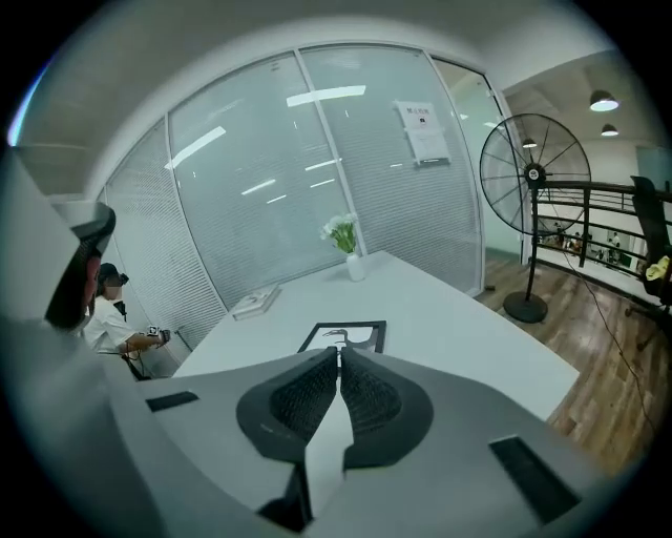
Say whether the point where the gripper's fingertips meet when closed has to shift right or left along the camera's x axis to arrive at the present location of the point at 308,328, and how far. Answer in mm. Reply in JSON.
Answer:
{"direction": "left", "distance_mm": 87}

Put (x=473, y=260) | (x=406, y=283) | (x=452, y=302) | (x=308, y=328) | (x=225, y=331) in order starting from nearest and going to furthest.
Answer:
(x=452, y=302)
(x=308, y=328)
(x=406, y=283)
(x=225, y=331)
(x=473, y=260)

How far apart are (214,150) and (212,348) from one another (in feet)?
3.794

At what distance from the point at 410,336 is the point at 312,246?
2.641 ft

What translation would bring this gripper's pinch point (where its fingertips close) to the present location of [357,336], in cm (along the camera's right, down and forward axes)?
(5.4, 11.4, 26.6)

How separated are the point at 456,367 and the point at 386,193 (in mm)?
998

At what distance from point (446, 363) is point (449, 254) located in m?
1.181

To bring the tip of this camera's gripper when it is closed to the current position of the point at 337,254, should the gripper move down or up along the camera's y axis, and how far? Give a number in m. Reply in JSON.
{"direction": "up", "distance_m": 0.146}

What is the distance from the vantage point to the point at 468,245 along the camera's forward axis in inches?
44.42

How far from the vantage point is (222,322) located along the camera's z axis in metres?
0.711

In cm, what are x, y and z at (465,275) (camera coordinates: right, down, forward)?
(115.3, 6.1, 121.1)

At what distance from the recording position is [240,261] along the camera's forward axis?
96.4 cm

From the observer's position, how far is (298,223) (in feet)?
3.102

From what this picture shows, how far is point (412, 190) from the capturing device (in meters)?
0.961

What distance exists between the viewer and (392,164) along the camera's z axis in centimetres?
89.7

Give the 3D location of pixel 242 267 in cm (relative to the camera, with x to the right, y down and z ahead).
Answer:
(-65.1, -1.1, 97.7)

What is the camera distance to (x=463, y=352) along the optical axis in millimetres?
230

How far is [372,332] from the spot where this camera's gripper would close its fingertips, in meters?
0.293

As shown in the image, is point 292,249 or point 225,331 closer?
point 225,331

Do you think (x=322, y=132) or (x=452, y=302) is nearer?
(x=452, y=302)

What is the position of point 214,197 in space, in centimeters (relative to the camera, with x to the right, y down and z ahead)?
(-80.2, -46.8, 82.4)

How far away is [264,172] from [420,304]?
1.055m

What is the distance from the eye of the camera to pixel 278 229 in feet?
3.089

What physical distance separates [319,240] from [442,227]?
92.1 cm

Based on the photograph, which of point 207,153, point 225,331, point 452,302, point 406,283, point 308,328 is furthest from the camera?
point 207,153

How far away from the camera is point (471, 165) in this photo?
3.046 ft

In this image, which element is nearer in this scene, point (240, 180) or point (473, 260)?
point (240, 180)
